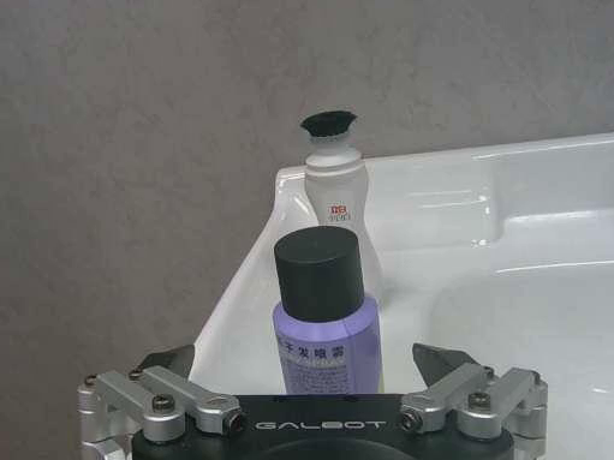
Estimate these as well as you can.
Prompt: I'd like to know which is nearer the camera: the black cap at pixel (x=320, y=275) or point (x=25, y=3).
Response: The black cap at pixel (x=320, y=275).

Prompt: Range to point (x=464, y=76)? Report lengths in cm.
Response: 45.5 centimetres.

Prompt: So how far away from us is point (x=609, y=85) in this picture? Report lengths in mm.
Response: 442 millimetres.

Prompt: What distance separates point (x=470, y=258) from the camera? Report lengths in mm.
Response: 412 millimetres.

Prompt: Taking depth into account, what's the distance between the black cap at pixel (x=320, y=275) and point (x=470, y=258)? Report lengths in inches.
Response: 10.9 inches.

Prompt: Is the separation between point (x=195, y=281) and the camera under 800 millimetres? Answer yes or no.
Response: Yes.

